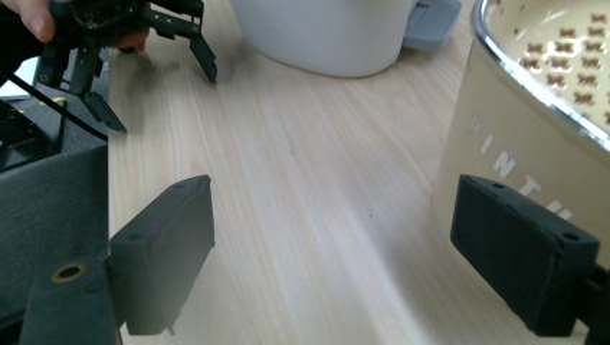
How far is the cream canister at column 534, row 144 from where the picture was taken? Tell me briefly.
=> Around 9.9 centimetres.
So is pixel column 399, row 171 further from the camera than 37 centimetres, would you say? (yes/no)
=> No.
